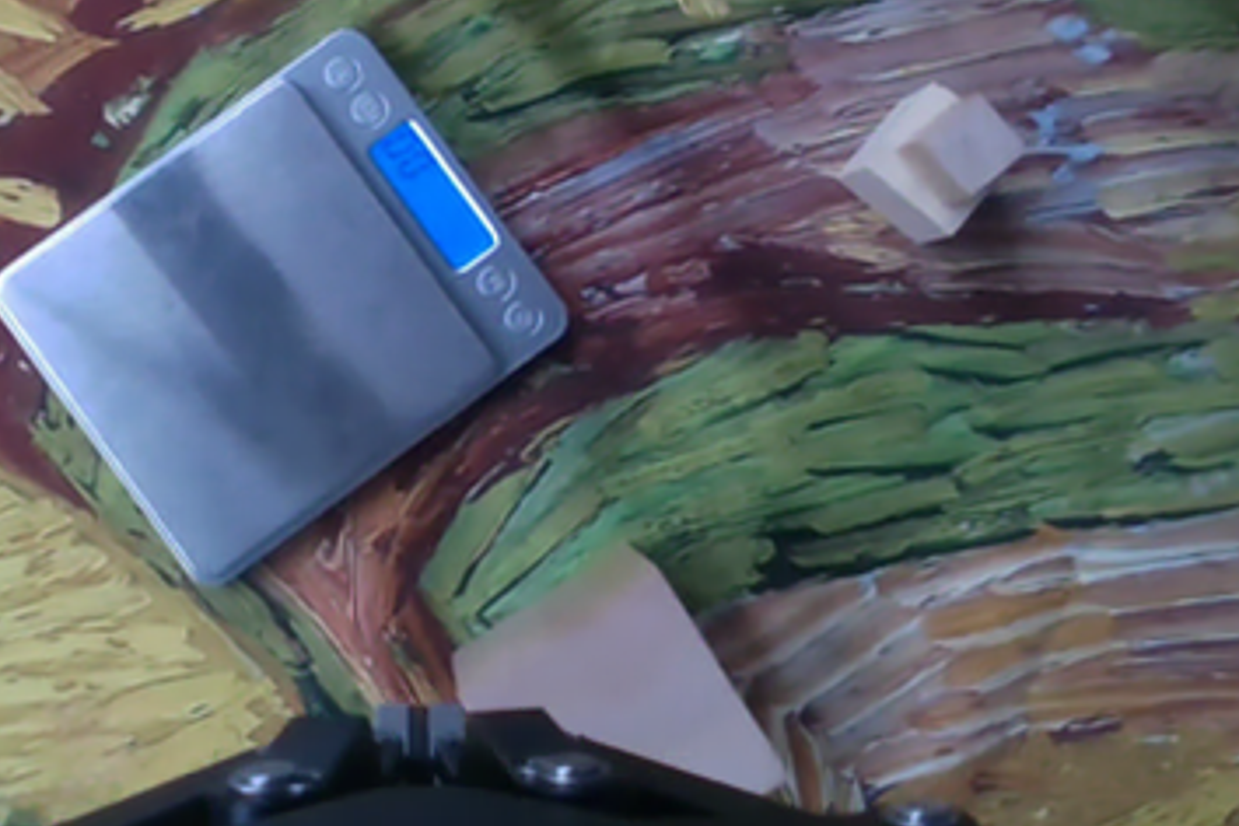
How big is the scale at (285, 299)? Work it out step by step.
True span ≈ 12.5 cm
Edges: (95, 441), (465, 169)
Span in the image = sqrt((465 - 95)^2 + (441 - 169)^2) = 459 px
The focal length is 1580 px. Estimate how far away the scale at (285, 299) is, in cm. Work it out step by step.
Depth = focal length * true span / span in the image = 1580 * 12.5 / 459 = 43.0 cm
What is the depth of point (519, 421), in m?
0.440
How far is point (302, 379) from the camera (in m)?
0.429
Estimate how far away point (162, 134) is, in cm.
44.3
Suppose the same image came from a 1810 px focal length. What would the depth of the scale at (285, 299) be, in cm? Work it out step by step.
Depth = focal length * true span / span in the image = 1810 * 12.5 / 459 = 49.3 cm
